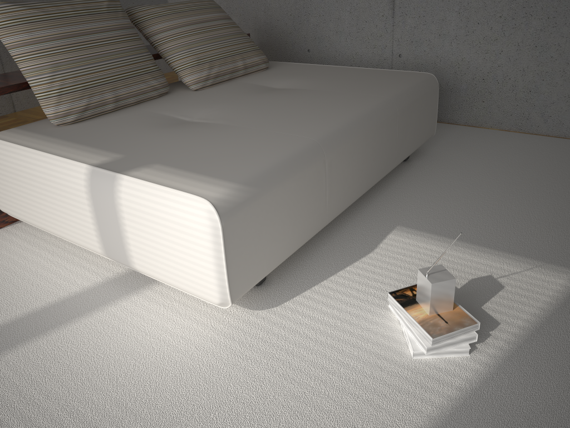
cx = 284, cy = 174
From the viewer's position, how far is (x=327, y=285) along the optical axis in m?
2.01

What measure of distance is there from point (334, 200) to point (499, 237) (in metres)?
0.78

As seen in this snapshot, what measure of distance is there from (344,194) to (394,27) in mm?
2052

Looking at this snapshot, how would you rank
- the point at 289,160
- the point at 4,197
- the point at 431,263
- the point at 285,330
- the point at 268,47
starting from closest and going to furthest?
the point at 285,330 → the point at 289,160 → the point at 431,263 → the point at 4,197 → the point at 268,47

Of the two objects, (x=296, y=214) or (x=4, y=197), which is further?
(x=4, y=197)

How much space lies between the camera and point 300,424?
55.2 inches

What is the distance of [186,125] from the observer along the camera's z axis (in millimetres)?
2417

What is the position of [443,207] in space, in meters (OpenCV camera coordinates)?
(0.83, 0.17, 2.58)

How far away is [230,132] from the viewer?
2.25 metres

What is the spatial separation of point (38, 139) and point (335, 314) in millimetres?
1580

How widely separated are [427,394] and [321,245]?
912mm

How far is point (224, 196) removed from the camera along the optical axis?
64.9 inches

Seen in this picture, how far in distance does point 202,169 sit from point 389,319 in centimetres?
88

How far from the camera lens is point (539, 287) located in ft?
6.28

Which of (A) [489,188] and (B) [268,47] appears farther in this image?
(B) [268,47]

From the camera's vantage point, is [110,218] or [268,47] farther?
[268,47]

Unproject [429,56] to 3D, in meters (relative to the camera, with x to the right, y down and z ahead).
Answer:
(1.11, -0.90, 3.78)

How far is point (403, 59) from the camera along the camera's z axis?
12.8 ft

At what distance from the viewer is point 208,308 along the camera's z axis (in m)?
1.91

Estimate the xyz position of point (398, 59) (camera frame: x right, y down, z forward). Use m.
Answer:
(0.90, -0.91, 3.93)

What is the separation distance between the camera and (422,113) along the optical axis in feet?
9.87

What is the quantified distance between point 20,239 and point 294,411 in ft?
5.79

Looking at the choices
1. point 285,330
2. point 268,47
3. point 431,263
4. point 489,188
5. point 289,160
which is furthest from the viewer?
point 268,47
